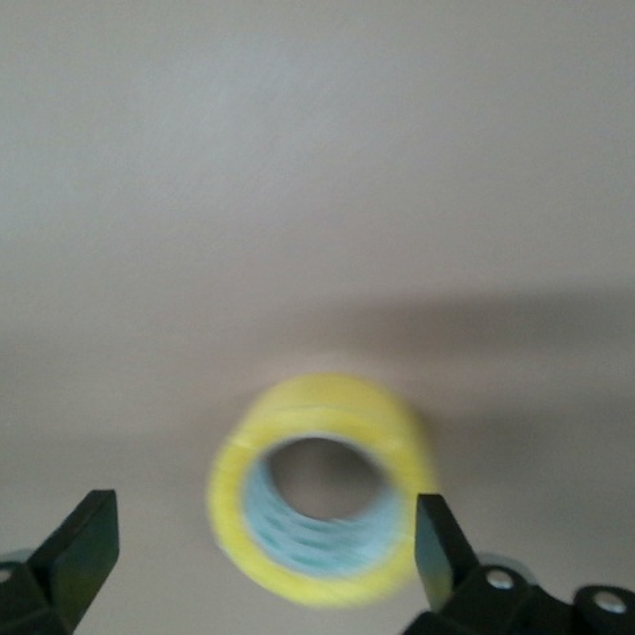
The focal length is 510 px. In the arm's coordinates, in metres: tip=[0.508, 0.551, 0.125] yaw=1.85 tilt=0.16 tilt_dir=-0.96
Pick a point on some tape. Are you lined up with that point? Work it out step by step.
Tape: pixel (351, 561)
Spot straight below the gripper: (300, 435)
Offset right in the picture ≈ 0.021 m
Offset up in the picture ≈ -0.067 m
Picture right, in the arm's axes = (cos(yaw), sin(yaw)) = (cos(1.85), sin(1.85)) = (-0.276, 0.961)
Picture up, in the arm's axes = (-sin(yaw), cos(yaw)) = (-0.961, -0.276)
Move = offset right × picture right + offset up × picture up = 0.021 × (-0.276, 0.961) + (-0.067) × (-0.961, -0.276) = (0.059, 0.039) m
New position = tip + move = (0.508, 0.551) + (0.059, 0.039) = (0.567, 0.590) m
Length of the move = √(0.059² + 0.039²) = 0.071 m
Lined up (within 0.02 m)? 0.071 ≥ 0.02, so no
